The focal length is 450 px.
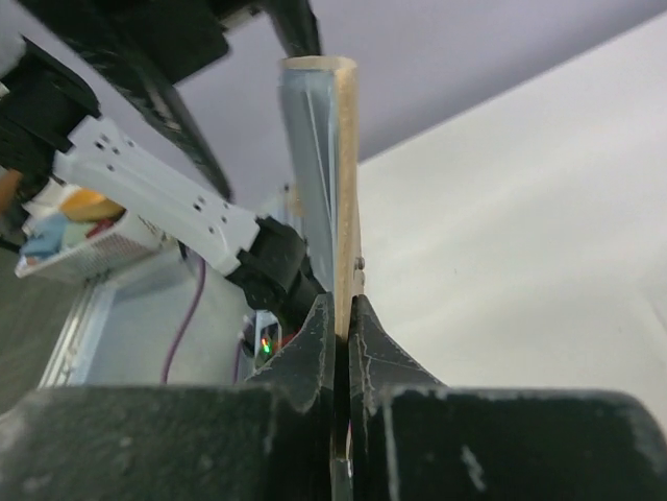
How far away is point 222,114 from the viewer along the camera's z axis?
0.73 meters

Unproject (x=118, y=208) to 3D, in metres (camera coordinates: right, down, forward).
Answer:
(-0.429, -0.084, 0.913)

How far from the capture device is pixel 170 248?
0.89 meters

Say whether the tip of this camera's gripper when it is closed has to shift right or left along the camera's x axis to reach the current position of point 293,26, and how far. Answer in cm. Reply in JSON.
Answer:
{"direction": "left", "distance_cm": 2.1}

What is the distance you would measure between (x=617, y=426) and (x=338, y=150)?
0.258 feet

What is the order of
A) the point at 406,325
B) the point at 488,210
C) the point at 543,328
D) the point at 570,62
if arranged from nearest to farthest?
the point at 543,328 < the point at 406,325 < the point at 488,210 < the point at 570,62

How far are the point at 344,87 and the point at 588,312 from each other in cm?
41.4

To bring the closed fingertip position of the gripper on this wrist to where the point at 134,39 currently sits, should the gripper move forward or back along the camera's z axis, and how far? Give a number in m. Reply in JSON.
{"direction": "forward", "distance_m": 0.062}

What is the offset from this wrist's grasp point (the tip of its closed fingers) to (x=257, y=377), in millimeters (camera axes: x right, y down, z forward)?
(-17, 6, -67)

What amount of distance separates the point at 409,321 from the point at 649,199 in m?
0.29

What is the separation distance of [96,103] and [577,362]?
1.655 ft

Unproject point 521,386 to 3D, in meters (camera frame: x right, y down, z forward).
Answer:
(0.179, 0.129, 0.420)

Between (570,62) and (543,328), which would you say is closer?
(543,328)

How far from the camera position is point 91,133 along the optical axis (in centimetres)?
42.3

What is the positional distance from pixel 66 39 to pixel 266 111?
0.58 meters

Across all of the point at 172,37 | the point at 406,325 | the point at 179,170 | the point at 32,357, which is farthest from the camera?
the point at 32,357

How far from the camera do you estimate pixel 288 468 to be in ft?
0.14

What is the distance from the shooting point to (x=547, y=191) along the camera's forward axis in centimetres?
53.4

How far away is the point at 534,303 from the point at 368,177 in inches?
14.00

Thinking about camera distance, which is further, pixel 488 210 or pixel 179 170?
pixel 179 170

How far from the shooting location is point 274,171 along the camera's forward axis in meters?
0.81

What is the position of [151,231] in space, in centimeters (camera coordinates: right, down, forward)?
(-35.0, -3.7, 88.2)

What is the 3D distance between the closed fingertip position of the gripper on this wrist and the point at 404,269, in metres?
0.42

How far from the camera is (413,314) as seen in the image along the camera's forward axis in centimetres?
51.4

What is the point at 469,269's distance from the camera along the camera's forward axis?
1.692 ft

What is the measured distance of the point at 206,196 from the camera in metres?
0.47

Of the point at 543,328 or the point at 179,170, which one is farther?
the point at 179,170
